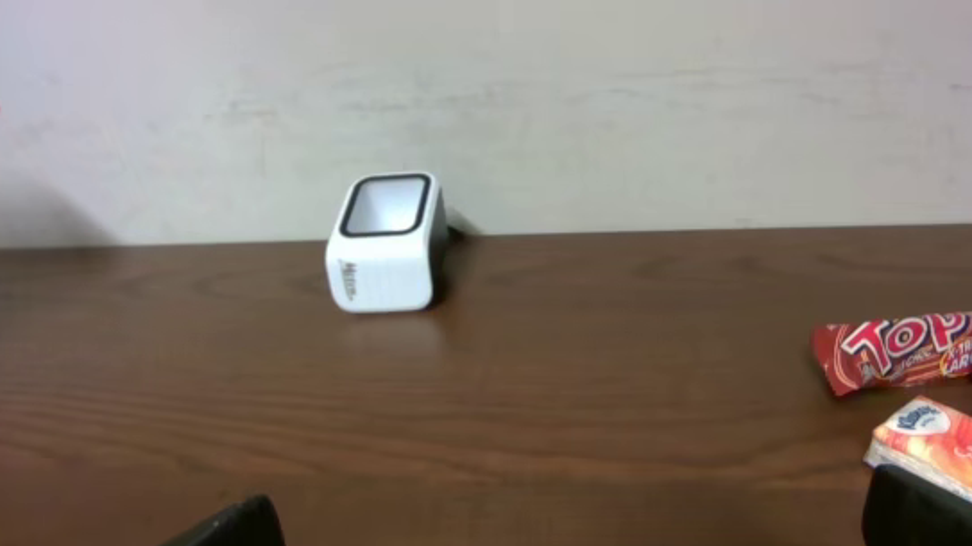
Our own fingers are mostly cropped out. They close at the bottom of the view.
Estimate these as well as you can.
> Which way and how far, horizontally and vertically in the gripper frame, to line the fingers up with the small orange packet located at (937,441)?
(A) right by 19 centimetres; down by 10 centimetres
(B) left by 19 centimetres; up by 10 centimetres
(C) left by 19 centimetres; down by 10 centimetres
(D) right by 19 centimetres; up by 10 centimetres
(A) right by 19 centimetres; down by 10 centimetres
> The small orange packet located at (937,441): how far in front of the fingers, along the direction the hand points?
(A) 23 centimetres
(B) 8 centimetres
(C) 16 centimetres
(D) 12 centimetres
(C) 16 centimetres
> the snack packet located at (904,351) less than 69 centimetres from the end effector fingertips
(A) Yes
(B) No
(A) Yes
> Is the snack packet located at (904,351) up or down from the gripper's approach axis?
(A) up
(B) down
(B) down
